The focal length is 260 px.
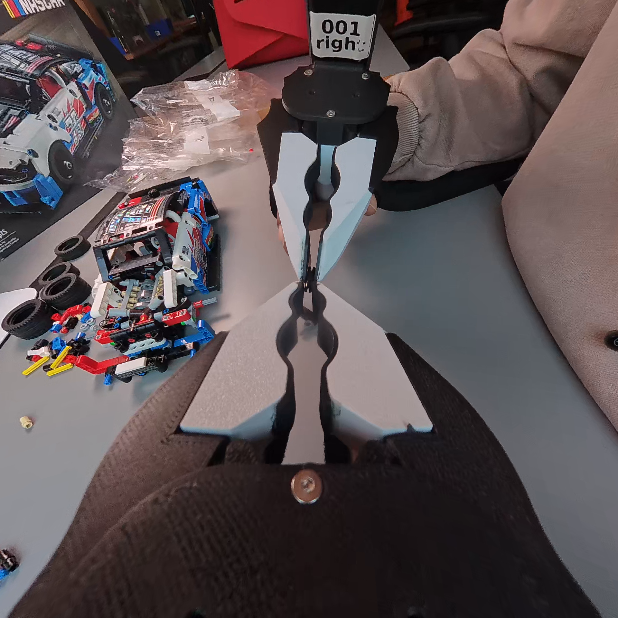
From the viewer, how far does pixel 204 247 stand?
30.6 centimetres

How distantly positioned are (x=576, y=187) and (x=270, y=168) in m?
0.211

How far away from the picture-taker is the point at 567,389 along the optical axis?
16.5 cm

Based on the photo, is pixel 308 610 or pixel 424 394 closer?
pixel 308 610

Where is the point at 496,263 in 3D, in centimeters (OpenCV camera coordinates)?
(17.0, -4.1, 23.4)

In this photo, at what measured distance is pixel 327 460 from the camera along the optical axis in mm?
167

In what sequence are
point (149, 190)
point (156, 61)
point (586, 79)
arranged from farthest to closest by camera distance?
point (156, 61), point (149, 190), point (586, 79)

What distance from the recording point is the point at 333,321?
0.335ft

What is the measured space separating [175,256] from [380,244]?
0.209m

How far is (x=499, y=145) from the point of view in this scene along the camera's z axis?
0.921ft

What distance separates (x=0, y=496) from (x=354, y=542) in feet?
0.973

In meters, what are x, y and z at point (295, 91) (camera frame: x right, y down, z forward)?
(-0.009, -0.149, 0.178)

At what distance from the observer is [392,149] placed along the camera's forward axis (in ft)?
0.549

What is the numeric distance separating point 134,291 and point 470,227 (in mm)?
349

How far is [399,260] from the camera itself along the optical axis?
0.259 meters

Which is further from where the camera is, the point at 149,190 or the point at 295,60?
the point at 295,60

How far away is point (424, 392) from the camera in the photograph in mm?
74

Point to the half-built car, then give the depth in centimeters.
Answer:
(157, 267), 25.2 centimeters
